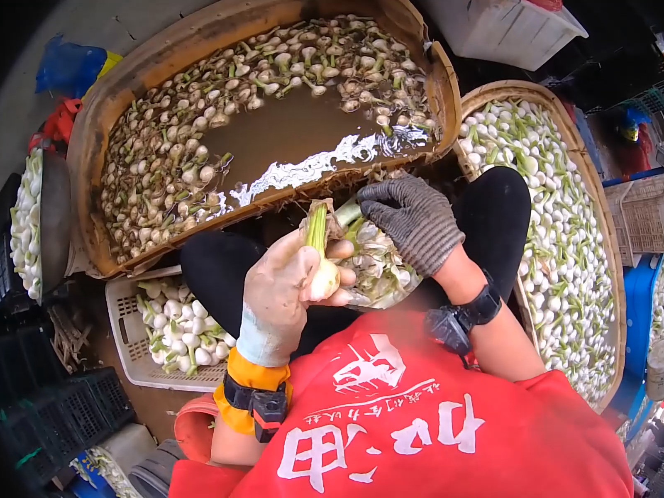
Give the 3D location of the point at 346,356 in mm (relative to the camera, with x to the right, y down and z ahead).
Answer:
(16, 129, 290)

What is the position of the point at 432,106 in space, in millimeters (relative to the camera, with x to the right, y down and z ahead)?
(263, -392, 575)

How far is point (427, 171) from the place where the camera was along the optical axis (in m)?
0.809

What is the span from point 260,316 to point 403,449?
168 millimetres

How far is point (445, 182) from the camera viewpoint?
0.817 meters

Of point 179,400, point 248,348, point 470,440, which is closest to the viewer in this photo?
point 470,440

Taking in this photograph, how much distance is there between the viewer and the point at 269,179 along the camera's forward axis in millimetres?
621

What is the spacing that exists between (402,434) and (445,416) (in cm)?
4.0

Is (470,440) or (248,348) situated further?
(248,348)

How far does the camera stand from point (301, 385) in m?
0.273

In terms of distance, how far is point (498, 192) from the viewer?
0.368m

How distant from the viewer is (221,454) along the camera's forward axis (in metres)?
0.223

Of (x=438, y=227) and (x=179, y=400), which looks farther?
(x=179, y=400)

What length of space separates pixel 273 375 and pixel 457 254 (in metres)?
0.233

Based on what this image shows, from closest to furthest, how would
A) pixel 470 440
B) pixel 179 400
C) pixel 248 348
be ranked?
pixel 470 440
pixel 248 348
pixel 179 400

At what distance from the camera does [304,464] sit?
0.138 metres

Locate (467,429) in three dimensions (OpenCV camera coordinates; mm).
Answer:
(106, 142, 144)

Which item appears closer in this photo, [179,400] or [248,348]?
[248,348]

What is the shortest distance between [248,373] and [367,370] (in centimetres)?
13.3

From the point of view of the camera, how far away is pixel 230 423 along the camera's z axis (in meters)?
0.226

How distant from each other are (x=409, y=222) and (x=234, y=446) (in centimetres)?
33.0

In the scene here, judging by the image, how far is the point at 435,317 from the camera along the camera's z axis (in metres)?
0.247

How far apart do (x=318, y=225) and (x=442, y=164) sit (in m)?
0.763
